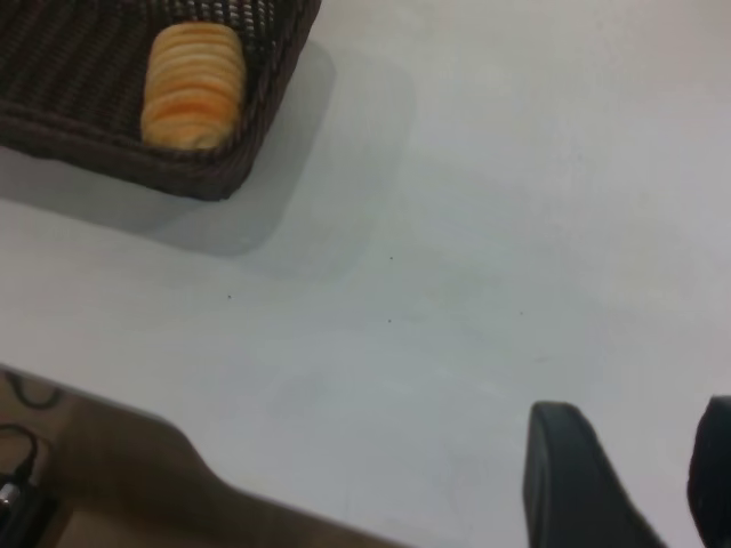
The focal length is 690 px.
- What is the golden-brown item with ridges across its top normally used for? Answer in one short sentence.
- It is normally eaten as food.
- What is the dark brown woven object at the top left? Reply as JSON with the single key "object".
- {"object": "basket"}
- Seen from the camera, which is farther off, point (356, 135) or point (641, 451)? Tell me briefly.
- Point (356, 135) is further away.
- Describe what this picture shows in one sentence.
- A ridged golden-brown bread roll sits in a dark woven basket on a mostly empty white table, with black gripper fingers at the lower right.
